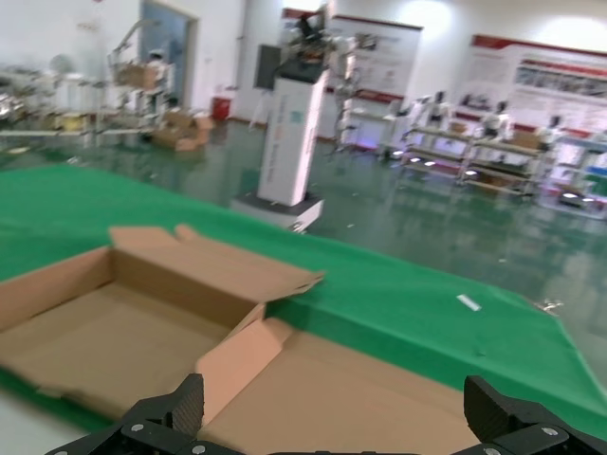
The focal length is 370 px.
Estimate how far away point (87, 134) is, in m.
4.520
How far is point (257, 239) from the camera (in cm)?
76.8
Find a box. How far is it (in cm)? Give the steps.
Pixel: (106, 327)
Edge pixels: (20, 276), (266, 363)
Span in pixels = sqrt((266 - 20)^2 + (363 - 276)^2) = 261 px
Real span: about 29.0 cm
Depth = focal length * real span / span in pixels = 370 * 29.0 / 261 = 41.1 cm
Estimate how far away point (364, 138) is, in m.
6.436
